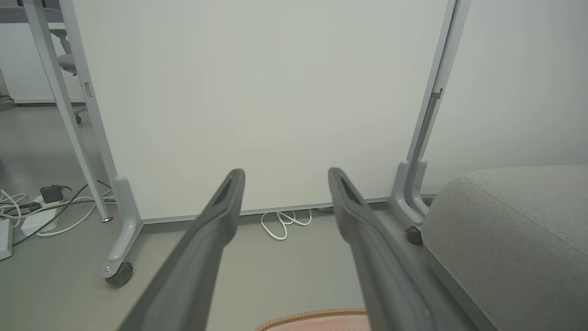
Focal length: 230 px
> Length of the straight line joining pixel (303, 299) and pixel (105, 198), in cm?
85.3
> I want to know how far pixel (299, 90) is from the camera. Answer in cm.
64.6
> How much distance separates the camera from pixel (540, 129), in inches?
34.2
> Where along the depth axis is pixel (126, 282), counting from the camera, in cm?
60.3
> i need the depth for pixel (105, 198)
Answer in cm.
86.9
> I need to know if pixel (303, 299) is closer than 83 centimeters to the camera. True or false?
true
